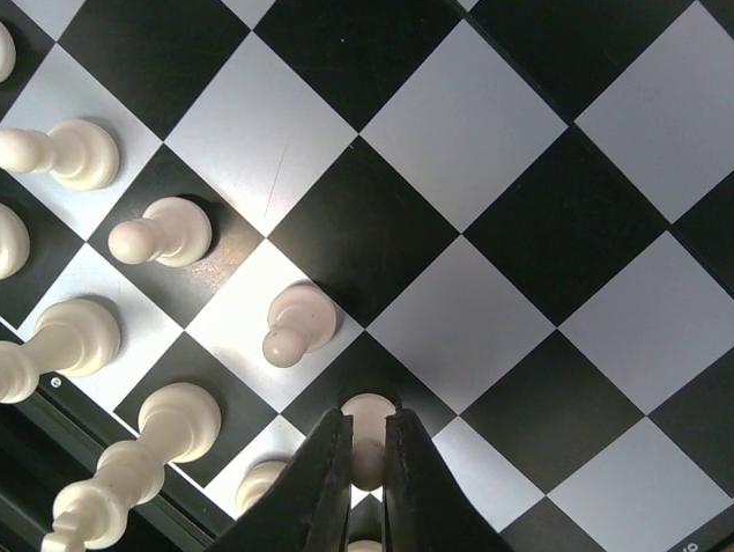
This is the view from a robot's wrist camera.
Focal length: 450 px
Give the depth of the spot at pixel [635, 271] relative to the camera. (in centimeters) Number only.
10.0
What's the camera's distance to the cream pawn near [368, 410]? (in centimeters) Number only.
10.5
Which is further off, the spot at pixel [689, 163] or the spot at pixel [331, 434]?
spot at pixel [689, 163]
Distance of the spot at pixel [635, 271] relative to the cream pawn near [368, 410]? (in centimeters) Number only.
6.8
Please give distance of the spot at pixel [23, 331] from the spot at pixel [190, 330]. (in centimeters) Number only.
4.4
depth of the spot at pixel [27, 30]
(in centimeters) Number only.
10.0
